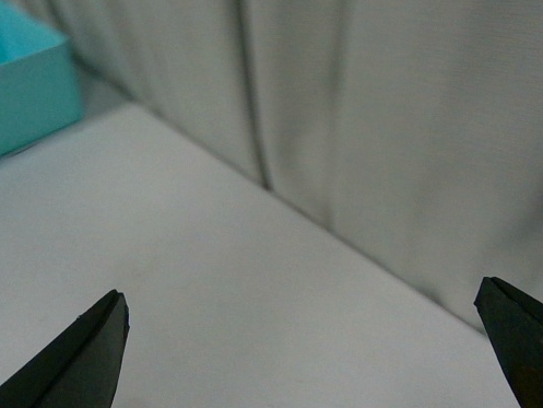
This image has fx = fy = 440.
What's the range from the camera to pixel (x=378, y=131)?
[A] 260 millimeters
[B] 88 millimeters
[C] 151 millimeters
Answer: [A]
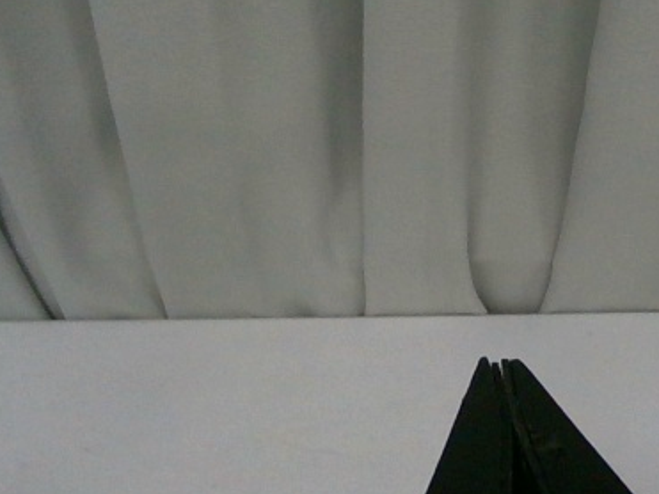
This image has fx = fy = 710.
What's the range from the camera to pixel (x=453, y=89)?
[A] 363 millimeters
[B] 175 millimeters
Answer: [A]
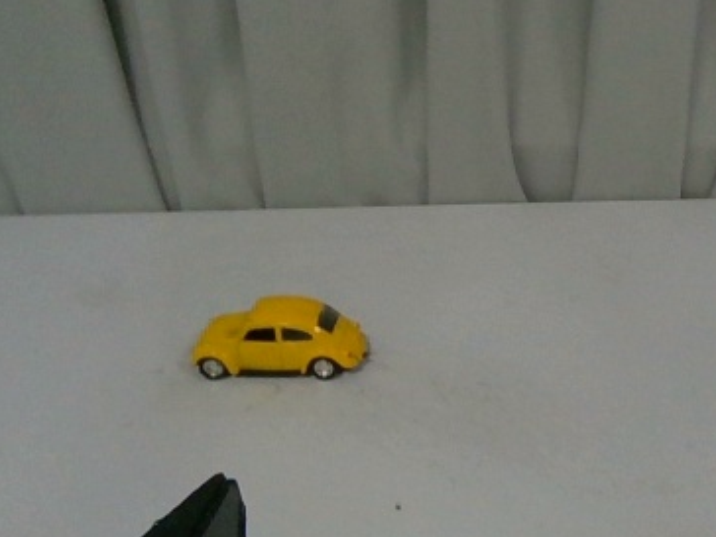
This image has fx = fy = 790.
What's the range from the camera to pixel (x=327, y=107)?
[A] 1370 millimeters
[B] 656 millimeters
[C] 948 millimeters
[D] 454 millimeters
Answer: [B]
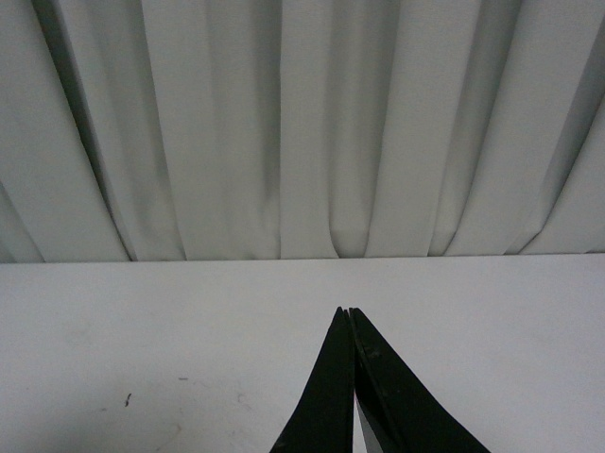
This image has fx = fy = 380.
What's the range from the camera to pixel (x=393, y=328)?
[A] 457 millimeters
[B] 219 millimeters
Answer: [A]
